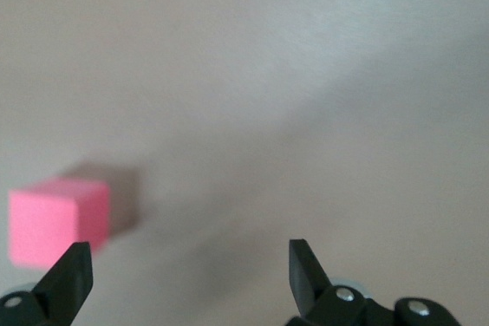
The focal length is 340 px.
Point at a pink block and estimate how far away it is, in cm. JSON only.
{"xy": [56, 212], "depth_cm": 27.0}
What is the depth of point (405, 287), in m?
0.29
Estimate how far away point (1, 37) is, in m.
0.33
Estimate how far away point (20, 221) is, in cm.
27.4
